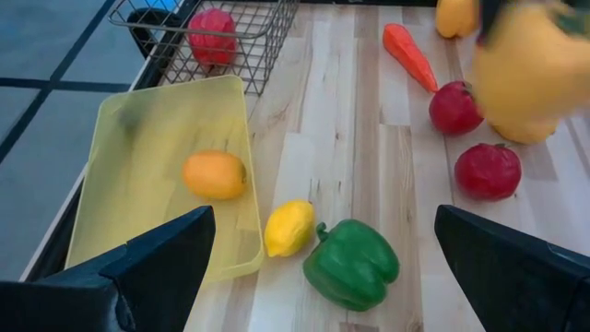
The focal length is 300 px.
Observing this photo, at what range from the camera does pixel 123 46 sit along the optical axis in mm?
1921

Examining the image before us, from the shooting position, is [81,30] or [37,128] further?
[81,30]

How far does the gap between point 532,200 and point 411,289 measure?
0.19 metres

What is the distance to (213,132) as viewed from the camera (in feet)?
1.43

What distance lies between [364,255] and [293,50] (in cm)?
38.7

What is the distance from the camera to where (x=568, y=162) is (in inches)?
15.02

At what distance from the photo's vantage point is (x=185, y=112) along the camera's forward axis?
0.43m

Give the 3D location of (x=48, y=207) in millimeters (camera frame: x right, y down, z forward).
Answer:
(-1128, 175, 1336)

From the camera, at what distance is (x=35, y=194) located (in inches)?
54.30

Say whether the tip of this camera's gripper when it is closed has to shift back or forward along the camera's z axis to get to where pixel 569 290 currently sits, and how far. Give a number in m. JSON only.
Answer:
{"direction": "back", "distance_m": 0.050}

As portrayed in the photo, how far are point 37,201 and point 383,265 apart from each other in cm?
167.6

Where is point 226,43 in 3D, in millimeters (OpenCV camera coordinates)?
(-112, -197, 467)

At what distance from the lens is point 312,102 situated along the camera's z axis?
0.46 meters

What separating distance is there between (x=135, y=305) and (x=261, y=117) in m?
0.40

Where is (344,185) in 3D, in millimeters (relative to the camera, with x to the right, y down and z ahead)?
(59, 21, 381)

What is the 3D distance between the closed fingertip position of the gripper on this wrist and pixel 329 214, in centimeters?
25.8

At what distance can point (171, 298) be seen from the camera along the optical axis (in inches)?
3.10

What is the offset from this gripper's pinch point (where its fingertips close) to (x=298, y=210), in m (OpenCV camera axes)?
(-0.010, 0.025, 0.210)

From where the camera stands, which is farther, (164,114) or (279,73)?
(279,73)

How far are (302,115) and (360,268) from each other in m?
0.25

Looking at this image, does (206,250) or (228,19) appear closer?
(206,250)

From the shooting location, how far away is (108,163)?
374 mm

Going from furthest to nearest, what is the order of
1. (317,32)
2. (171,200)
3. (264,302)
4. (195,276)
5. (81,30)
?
(81,30), (317,32), (171,200), (264,302), (195,276)

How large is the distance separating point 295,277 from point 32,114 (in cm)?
202.5

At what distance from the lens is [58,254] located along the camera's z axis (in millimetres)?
339

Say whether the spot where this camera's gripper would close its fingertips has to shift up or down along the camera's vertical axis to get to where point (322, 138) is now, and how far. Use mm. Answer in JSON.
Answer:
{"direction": "up", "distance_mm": 62}

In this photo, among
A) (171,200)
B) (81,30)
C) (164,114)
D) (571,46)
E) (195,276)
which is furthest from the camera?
(81,30)
